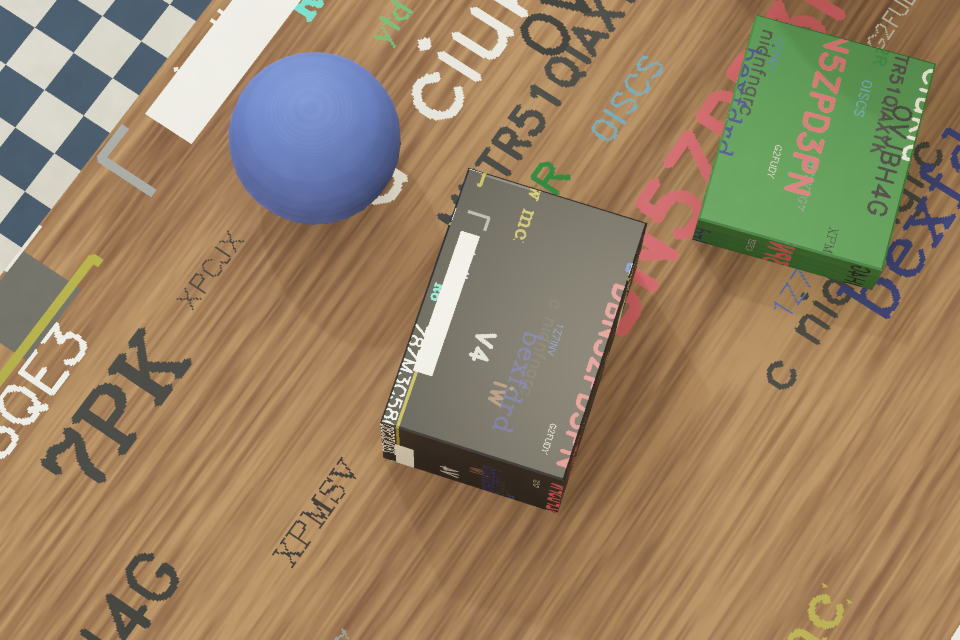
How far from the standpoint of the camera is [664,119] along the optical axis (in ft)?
3.384

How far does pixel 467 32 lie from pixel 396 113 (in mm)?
70

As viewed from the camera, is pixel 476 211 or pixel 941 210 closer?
pixel 476 211

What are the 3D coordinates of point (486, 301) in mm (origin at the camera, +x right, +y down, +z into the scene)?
(2, -7, 949)

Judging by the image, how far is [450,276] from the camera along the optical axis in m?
0.952

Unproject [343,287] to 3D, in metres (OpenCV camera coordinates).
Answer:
(-0.054, -0.013, 1.009)

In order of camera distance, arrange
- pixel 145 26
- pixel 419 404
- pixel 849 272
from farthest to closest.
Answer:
pixel 145 26
pixel 849 272
pixel 419 404

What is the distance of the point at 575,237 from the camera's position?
0.957m

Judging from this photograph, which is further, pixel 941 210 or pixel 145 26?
pixel 145 26

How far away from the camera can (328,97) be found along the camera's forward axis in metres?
0.962

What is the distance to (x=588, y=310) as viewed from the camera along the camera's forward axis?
949mm

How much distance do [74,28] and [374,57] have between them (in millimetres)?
701

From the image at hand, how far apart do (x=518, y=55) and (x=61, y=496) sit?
0.837ft

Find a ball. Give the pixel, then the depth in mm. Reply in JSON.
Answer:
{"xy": [314, 138], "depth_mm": 958}

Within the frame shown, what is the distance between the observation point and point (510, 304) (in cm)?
94.9

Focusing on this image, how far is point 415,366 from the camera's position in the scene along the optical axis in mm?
942

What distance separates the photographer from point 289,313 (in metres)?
1.006

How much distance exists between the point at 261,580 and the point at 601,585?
130 mm
